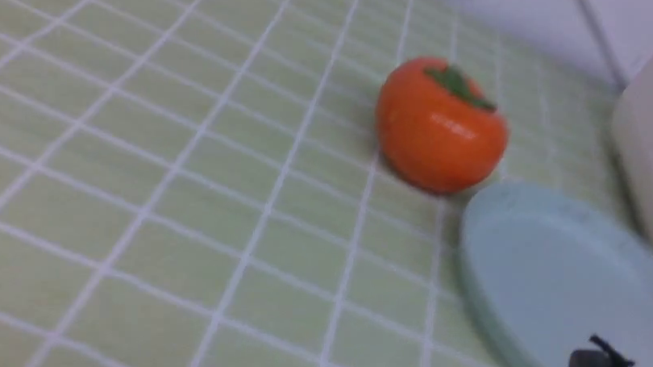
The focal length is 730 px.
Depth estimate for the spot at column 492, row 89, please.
0.595m
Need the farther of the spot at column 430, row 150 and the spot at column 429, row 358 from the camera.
the spot at column 430, row 150
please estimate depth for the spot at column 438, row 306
0.347m
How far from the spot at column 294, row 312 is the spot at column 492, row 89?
0.353m
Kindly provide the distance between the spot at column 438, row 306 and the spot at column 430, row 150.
0.097m
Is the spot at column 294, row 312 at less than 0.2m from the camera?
no
